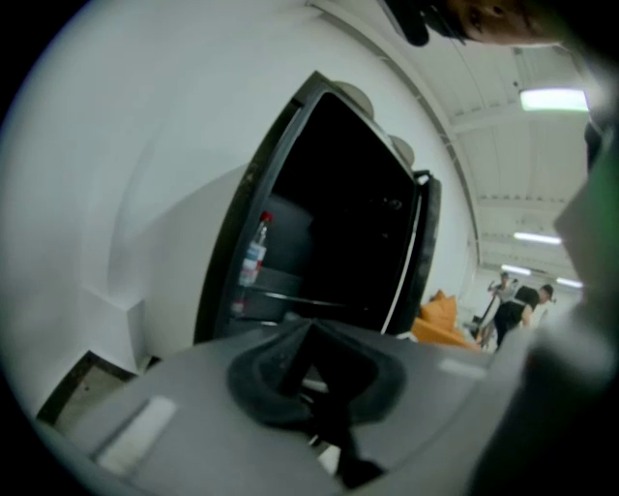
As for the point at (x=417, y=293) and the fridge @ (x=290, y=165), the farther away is the fridge @ (x=290, y=165).
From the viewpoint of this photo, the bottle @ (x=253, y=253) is 383 mm away.
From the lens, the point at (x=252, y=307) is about 439 mm away.
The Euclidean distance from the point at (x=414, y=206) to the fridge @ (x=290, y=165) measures 376 mm.
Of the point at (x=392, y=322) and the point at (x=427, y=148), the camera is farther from the point at (x=427, y=148).
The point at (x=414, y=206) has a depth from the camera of 319 mm.
